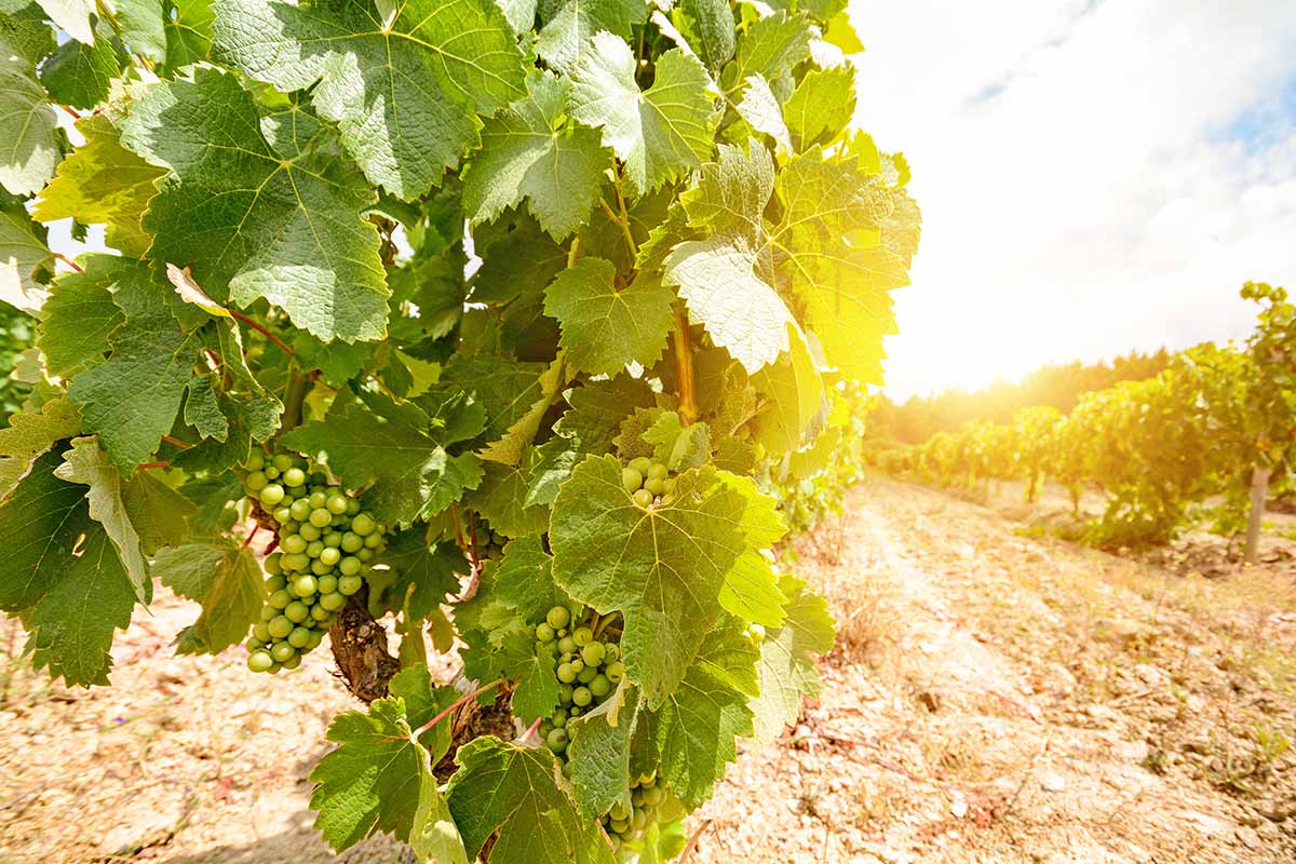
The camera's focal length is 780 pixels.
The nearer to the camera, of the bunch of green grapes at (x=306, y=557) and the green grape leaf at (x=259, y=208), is the green grape leaf.
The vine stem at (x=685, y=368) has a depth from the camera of 19.6 in.
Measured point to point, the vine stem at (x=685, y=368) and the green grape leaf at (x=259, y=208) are 10.3 in apart.
